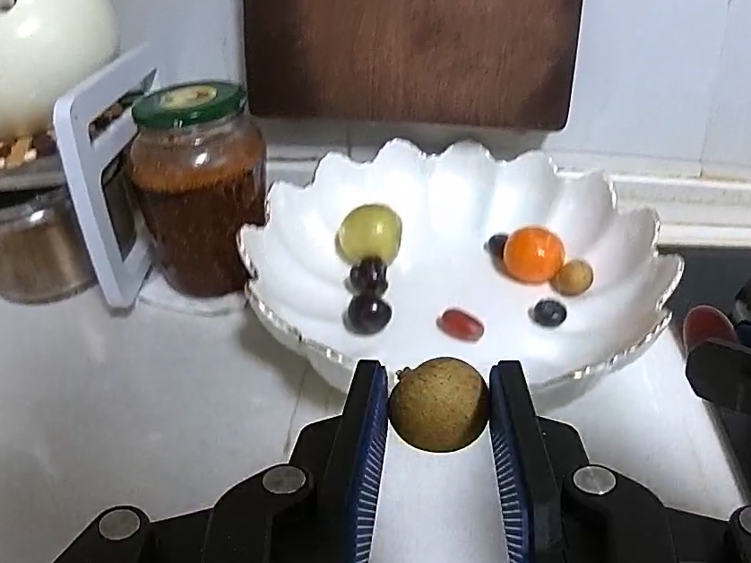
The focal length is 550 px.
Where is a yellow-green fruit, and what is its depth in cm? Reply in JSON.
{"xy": [368, 230], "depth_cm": 39.2}
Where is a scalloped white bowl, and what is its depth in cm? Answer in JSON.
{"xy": [633, 255], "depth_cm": 37.5}
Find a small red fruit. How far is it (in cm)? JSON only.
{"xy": [460, 323], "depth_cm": 34.7}
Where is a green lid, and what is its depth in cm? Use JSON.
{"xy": [190, 107], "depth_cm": 32.5}
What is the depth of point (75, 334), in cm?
34.2
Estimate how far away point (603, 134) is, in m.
0.48
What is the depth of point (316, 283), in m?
0.38
